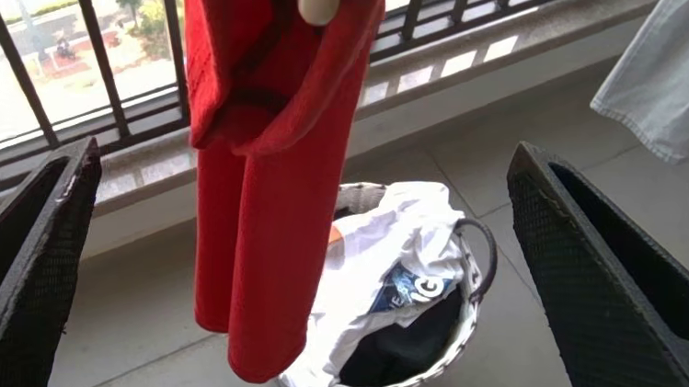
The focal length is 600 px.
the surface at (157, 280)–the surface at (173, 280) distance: 4 centimeters.
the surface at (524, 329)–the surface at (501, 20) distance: 72 centimeters.
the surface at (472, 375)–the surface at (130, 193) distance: 81 centimeters.
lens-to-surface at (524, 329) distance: 140 centimeters.
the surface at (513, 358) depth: 136 centimeters.
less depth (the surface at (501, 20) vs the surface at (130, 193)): The surface at (130, 193).
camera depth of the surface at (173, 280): 131 centimeters.
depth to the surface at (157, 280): 131 centimeters.
